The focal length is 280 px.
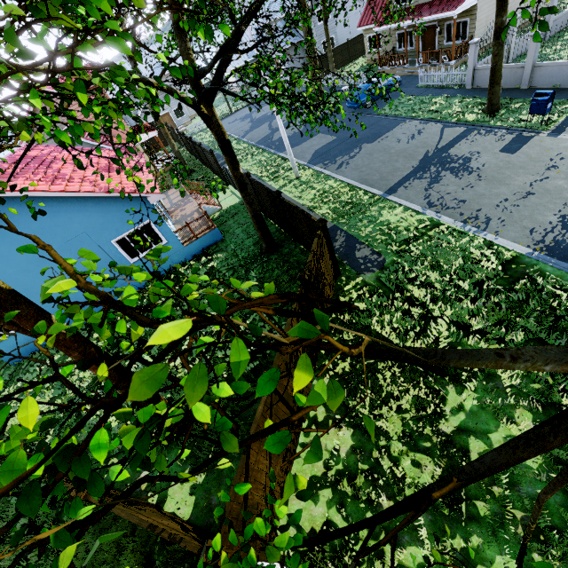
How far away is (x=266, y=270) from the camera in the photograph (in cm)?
1234

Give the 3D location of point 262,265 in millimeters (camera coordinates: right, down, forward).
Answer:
(-976, -816, 12742)

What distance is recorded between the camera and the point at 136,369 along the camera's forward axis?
1092 cm

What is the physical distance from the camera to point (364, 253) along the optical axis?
445 inches

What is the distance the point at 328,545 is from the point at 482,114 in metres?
20.1

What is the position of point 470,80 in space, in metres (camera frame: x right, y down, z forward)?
(11.79, -12.85, 17.92)

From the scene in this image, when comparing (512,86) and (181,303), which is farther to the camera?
(512,86)

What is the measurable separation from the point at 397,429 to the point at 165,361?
832 centimetres

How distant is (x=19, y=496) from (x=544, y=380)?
867 cm

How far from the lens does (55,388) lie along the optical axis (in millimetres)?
11586

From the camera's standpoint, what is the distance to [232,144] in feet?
92.1

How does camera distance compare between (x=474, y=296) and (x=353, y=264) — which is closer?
(x=474, y=296)

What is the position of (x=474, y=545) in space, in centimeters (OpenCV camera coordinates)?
(340, 466, 507)

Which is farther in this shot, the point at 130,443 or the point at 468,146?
the point at 468,146

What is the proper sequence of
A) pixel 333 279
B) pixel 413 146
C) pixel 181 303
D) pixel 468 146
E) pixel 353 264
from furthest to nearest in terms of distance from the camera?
pixel 413 146 → pixel 468 146 → pixel 181 303 → pixel 353 264 → pixel 333 279

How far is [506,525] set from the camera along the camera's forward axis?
5074 mm

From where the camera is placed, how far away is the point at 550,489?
212 cm

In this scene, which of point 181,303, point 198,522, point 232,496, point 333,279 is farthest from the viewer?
point 181,303

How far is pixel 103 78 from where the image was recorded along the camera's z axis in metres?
2.59

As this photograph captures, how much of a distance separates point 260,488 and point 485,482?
14.4 ft

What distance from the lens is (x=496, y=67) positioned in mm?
13977

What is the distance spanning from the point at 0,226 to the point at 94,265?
0.35 m

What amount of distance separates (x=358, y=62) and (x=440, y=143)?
25.2 metres
